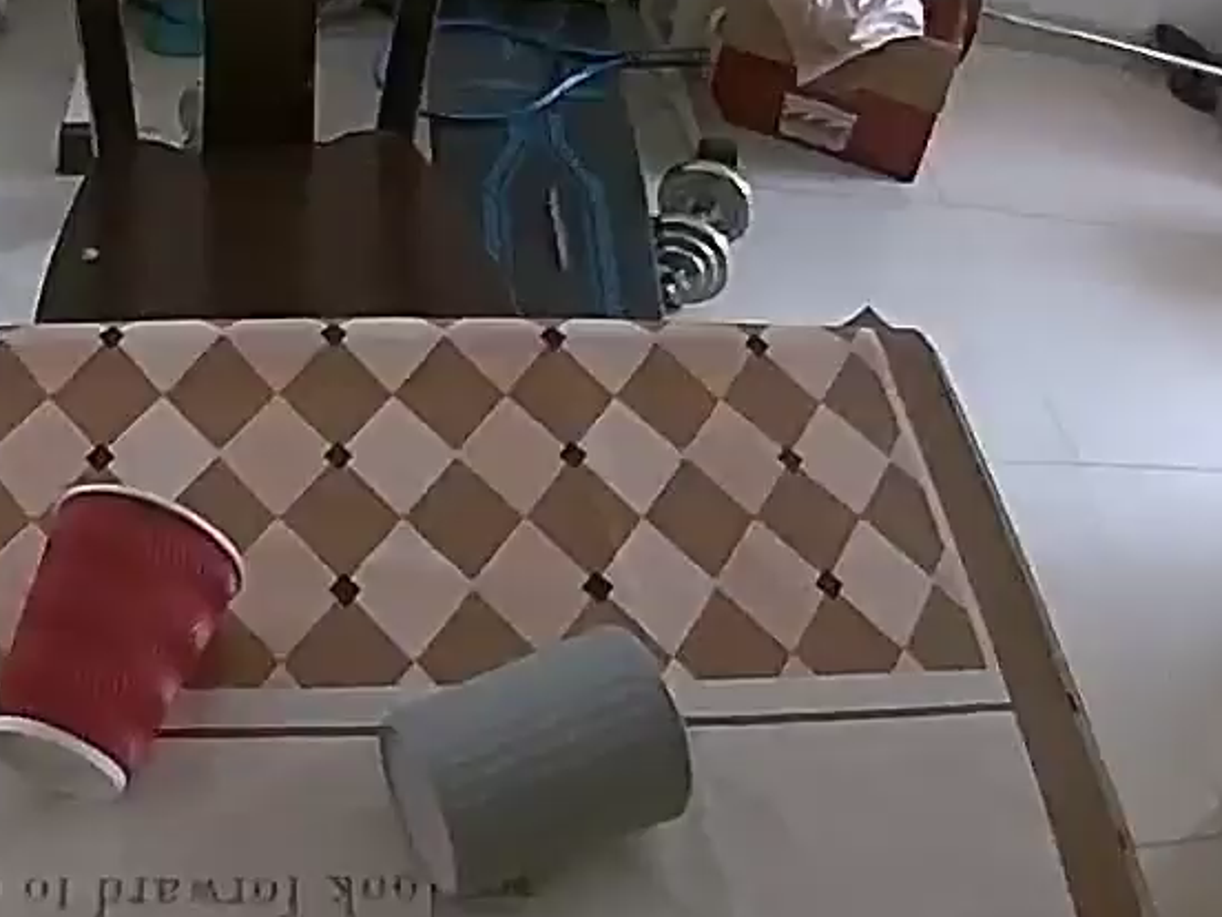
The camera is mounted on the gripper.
Camera distance of the red cup seen at (125, 610)?
1) 0.332 m 2) 0.548 m 3) 0.201 m
2
Camera distance of the grey ribbed cup seen at (543, 760)?
1) 0.301 m 2) 0.858 m 3) 0.508 m
3
How long is it, the red cup seen at (125, 610)?
1) 0.196 m 2) 0.082 m 3) 0.127 m
3
